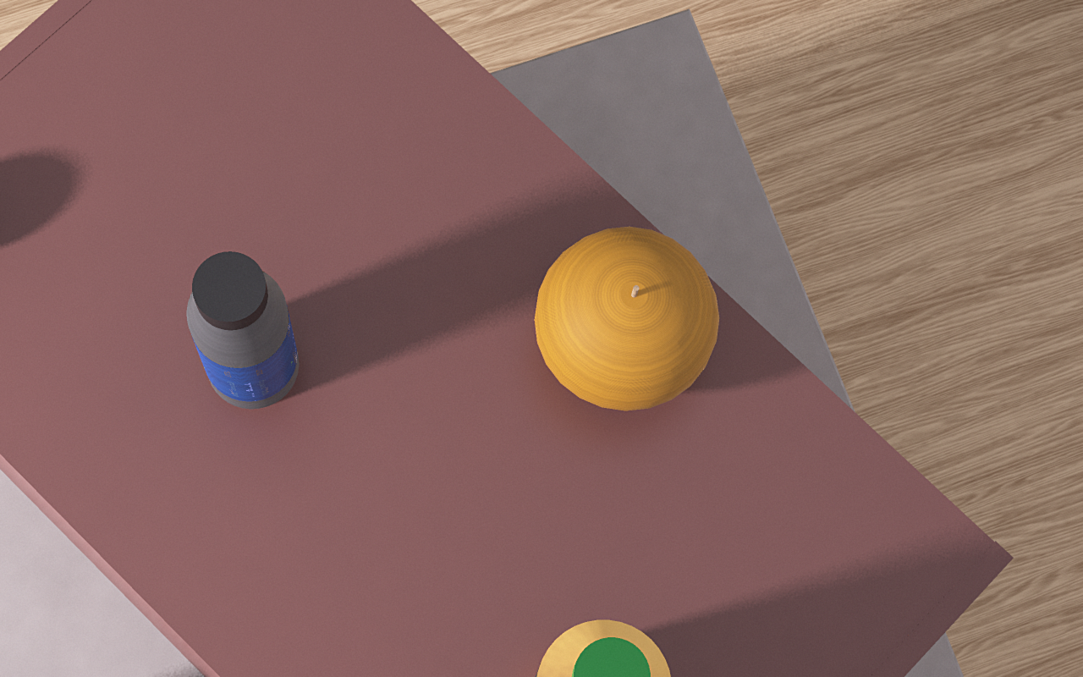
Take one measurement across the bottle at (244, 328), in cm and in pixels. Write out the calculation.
Physical size ≈ 4.1 cm
Edge pixels: (194, 343), (288, 317)
Size in pixels = √((288 − 194)² + (343 − 317)²) = 98 px
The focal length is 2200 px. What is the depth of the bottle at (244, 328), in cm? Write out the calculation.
Depth = focal length × physical size / size in pixels = 2200 × 4.1 / 98 = 92.0 cm
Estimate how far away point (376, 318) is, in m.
1.028
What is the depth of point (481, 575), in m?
0.998
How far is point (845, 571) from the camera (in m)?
1.007
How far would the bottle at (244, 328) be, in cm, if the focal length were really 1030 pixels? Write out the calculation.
Depth = focal length × physical size / size in pixels = 1030 × 4.1 / 98 = 43.1 cm
